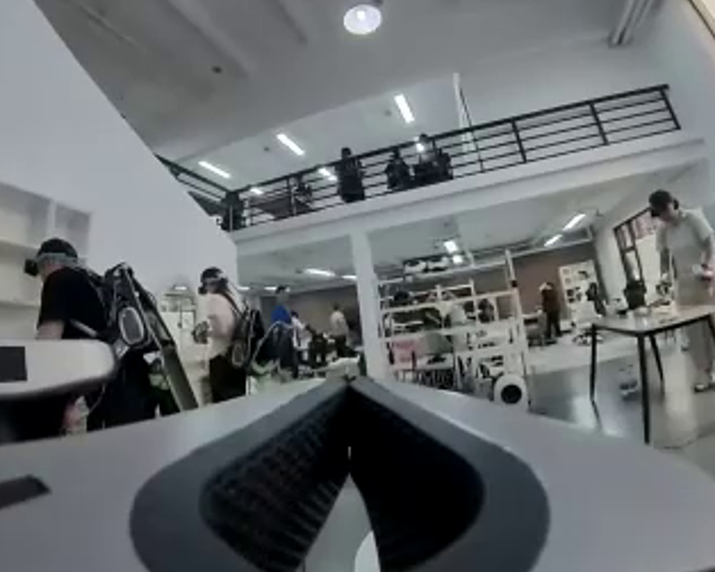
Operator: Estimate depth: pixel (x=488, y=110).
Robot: About 4.98 m
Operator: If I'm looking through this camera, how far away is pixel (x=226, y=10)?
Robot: About 4.39 m
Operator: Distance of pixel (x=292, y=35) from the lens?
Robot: About 5.15 m
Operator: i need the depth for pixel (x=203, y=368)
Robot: About 2.71 m
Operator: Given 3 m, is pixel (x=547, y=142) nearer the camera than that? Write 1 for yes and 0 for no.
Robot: 0
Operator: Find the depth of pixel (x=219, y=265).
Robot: About 3.50 m
